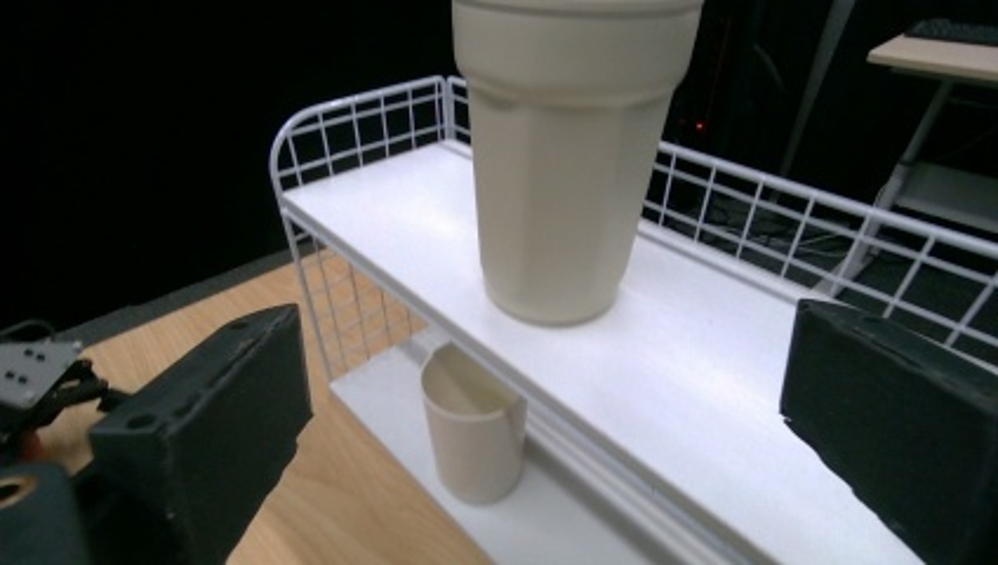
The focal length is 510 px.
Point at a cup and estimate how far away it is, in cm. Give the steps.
Location: (471, 434)
Opposite edges: (429, 428), (525, 416)
Size in the image = sqrt((525 - 429)^2 + (428 - 416)^2) = 97 px
Physical size: about 6.1 cm
Distance = focal length * physical size / size in the image = 510 * 6.1 / 97 = 32.1 cm
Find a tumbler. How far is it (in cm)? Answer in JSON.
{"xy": [570, 151], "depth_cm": 18.5}
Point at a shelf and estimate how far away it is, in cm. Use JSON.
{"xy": [728, 354], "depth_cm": 23.5}
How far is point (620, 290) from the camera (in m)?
0.27
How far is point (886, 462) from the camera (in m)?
0.07
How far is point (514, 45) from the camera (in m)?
0.17
